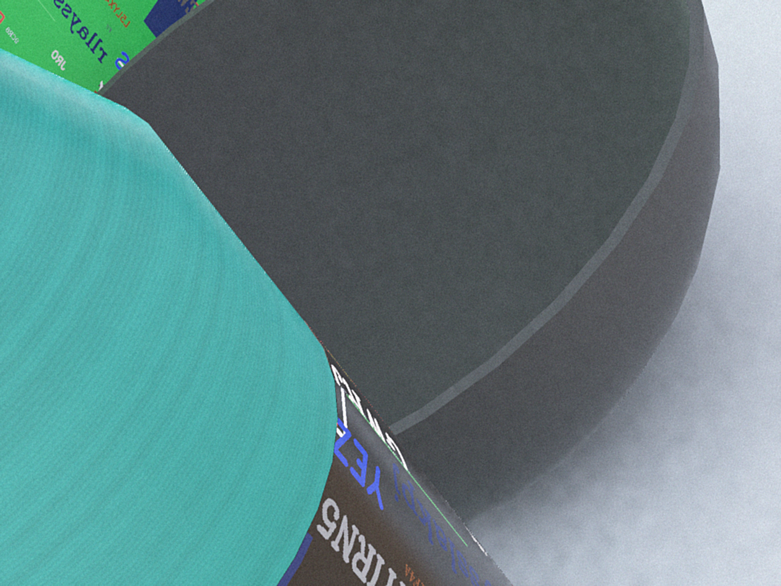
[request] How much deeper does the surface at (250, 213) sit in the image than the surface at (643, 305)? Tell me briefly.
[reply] Around 13.3 cm, I think.
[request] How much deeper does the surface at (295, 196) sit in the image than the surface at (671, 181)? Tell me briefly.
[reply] Around 13.8 cm, I think.
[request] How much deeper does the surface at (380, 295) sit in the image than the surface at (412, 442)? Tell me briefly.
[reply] Around 13.7 cm, I think.
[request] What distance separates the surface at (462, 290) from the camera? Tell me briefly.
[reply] The depth is 47.3 cm.
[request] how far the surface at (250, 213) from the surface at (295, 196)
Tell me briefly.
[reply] Looks like 1.2 cm.
